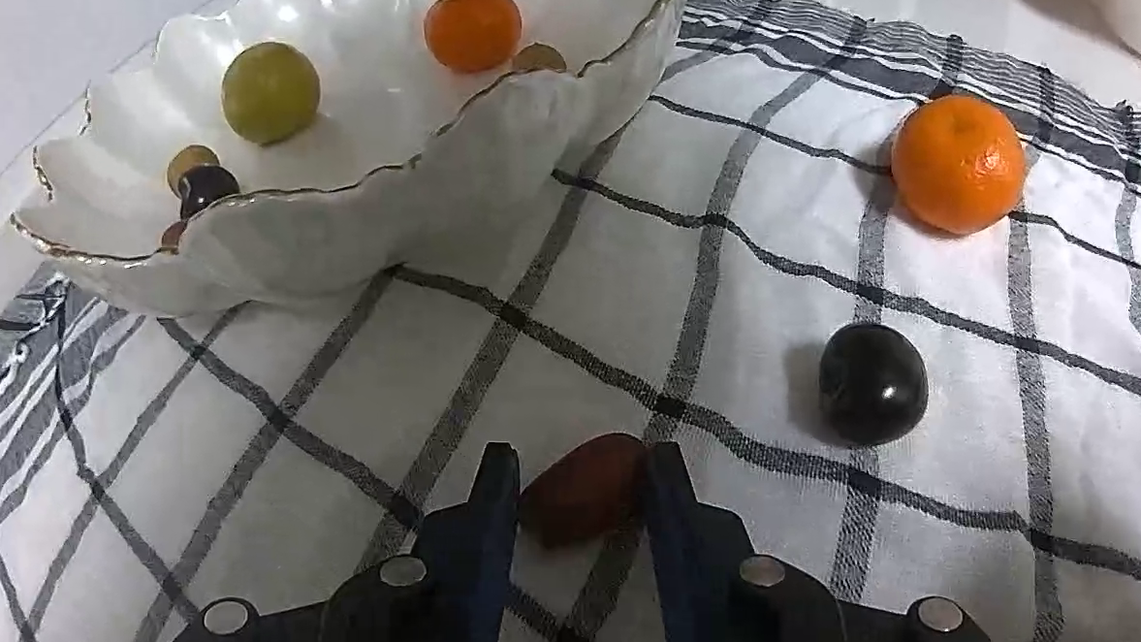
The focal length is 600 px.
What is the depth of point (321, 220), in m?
0.118
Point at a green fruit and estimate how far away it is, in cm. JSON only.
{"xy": [269, 91], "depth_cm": 22.5}
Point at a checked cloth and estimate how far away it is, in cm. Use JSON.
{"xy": [1072, 425], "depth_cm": 11.8}
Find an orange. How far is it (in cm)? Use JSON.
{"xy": [957, 162], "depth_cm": 14.7}
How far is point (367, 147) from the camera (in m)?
0.233
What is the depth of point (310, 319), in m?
0.180
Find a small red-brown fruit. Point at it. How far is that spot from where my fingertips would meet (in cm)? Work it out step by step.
Where the fingertips would meet: pixel (580, 464), depth ≈ 13.1 cm
Small red-brown fruit: pixel (582, 488), depth ≈ 12.0 cm
Ahead = object depth - fingertip depth = 12.0 - 13.1 = -1.1 cm
Right of the fingertips ≈ 0.0 cm
Down from the fingertips ≈ 0.2 cm
Straight-line distance = √(ahead² + right² + down²) = √((-1.1)² + 0.0² + 0.2²) = 1.1 cm
